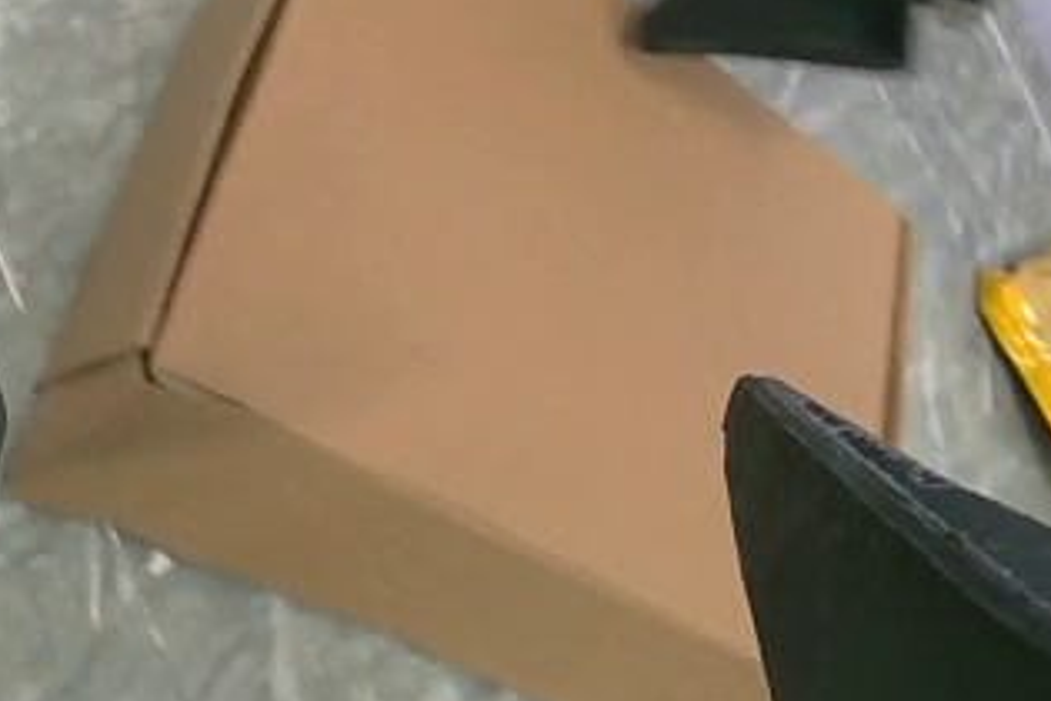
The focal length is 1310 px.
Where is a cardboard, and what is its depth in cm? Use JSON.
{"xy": [445, 268], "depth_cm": 34.1}
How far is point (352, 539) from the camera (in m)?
0.33
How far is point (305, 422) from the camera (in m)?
0.30
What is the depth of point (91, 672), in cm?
32.7
